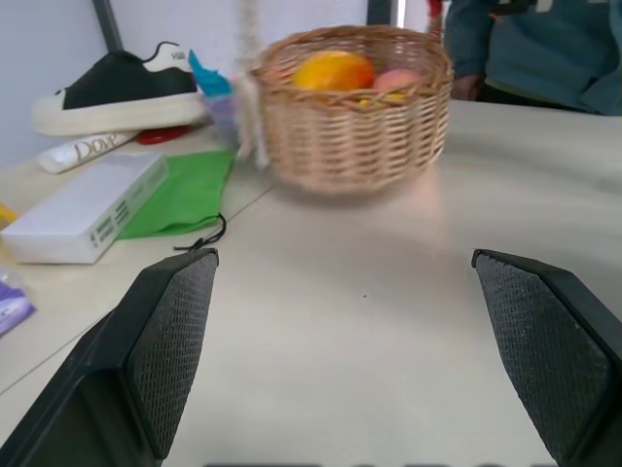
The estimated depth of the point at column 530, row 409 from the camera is 8 centimeters.
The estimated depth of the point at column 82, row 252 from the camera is 34 centimeters.
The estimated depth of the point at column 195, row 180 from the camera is 46 centimeters.
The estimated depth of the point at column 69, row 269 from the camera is 34 centimeters.
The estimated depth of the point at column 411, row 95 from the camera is 31 centimeters.
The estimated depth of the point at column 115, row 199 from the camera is 37 centimeters.
